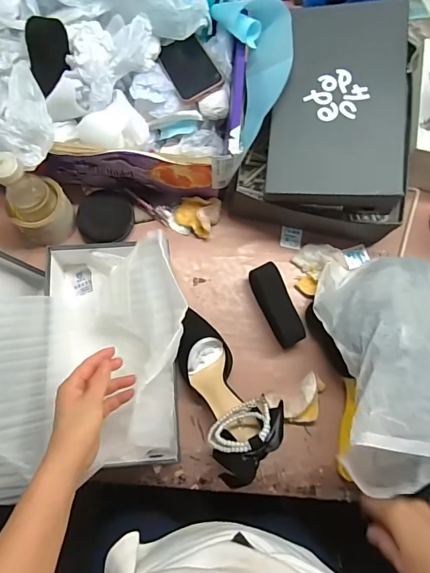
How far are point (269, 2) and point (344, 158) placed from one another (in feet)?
0.818

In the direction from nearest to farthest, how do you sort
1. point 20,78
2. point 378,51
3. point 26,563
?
point 26,563 < point 20,78 < point 378,51

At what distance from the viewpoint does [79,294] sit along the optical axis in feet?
2.122

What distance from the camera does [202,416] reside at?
2.035 ft

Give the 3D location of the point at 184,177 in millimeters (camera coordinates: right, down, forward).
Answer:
(-49, -173, 628)

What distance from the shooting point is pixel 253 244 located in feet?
2.292

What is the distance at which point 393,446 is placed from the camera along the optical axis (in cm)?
46.1

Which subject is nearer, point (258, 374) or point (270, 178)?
point (270, 178)

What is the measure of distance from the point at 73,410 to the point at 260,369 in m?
0.297

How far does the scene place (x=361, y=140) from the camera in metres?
0.552

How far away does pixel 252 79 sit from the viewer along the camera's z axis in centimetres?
62.8

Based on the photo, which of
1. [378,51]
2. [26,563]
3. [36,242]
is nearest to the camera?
[26,563]

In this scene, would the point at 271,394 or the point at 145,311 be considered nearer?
the point at 145,311

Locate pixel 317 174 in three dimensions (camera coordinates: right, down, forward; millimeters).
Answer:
(143, -158, 567)

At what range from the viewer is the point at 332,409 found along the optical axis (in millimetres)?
640

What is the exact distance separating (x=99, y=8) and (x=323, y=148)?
1.288ft

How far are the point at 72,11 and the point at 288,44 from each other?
0.325m

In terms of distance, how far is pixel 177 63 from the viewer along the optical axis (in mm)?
705

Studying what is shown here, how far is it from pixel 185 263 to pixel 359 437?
0.354 m

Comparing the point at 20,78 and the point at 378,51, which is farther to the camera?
the point at 378,51

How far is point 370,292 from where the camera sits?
0.582m

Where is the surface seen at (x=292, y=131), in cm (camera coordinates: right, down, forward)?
(11.1, -22.4, 57.7)

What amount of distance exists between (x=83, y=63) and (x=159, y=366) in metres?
0.429
